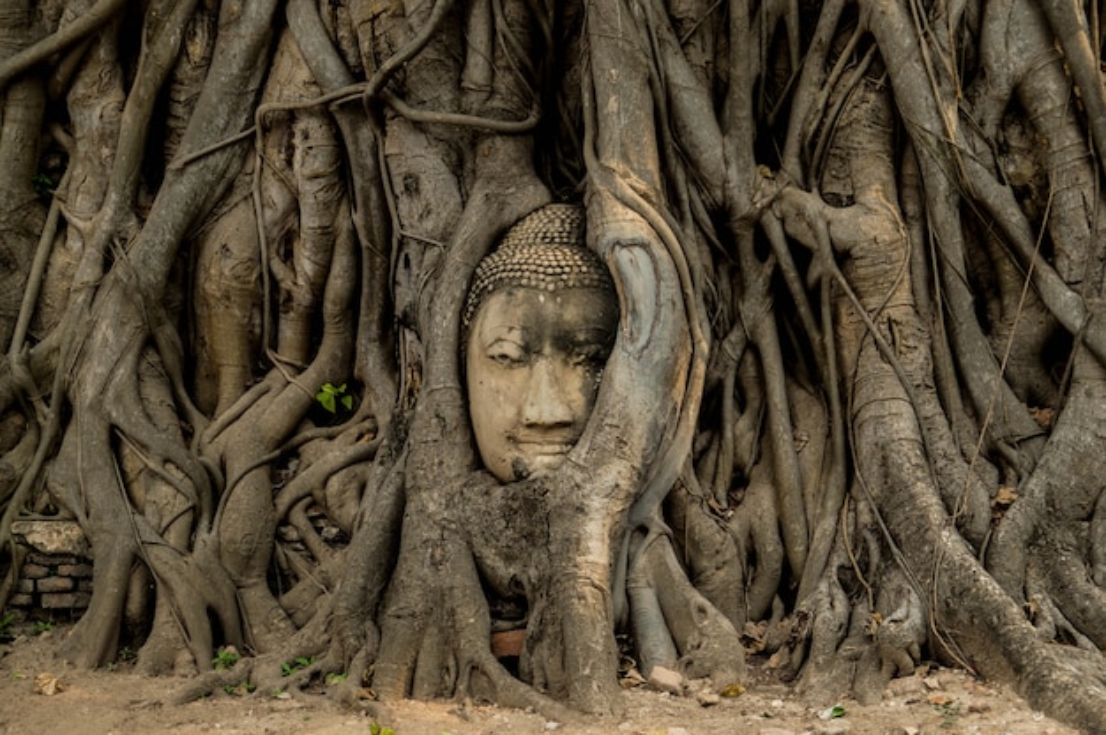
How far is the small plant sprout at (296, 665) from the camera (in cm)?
856.2
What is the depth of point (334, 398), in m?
10.617
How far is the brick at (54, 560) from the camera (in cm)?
985.2
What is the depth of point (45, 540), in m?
9.805
